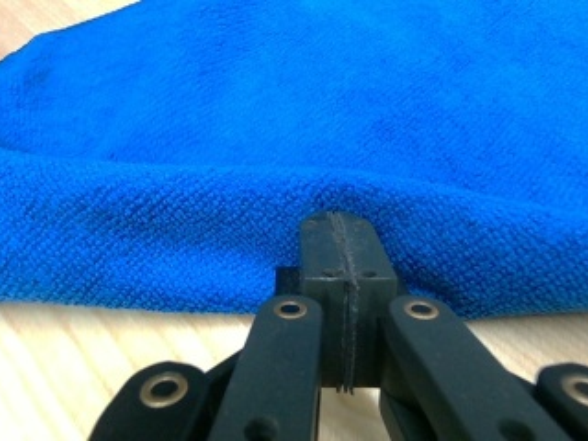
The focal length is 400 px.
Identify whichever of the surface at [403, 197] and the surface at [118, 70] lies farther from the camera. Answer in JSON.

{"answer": "surface at [118, 70]"}

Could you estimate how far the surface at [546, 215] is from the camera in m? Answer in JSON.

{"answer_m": 0.085}

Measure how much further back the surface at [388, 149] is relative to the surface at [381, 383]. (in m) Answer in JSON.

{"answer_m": 0.061}

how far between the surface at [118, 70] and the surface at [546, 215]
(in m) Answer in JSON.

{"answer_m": 0.162}

